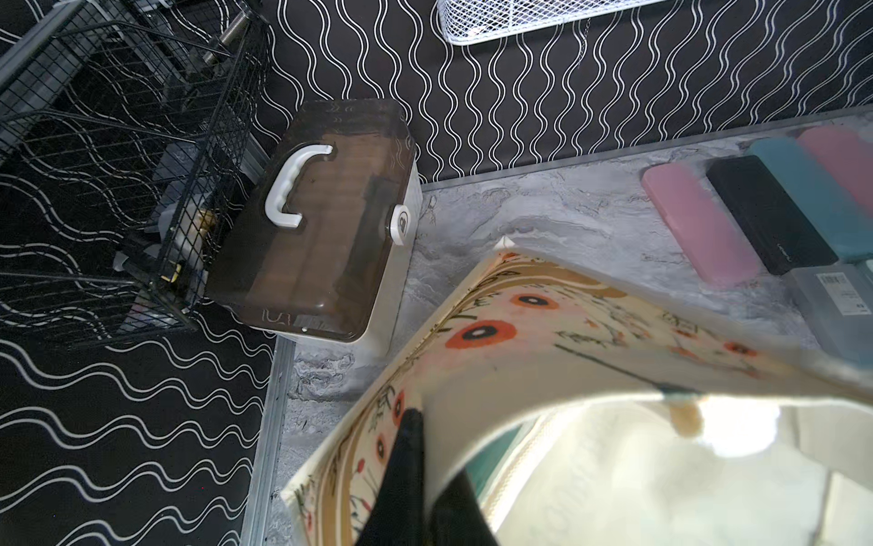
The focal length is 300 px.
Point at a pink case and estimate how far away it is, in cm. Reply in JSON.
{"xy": [719, 253], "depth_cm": 47.4}
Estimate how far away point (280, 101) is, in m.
0.513
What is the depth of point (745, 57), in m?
0.494
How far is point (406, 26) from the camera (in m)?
0.433
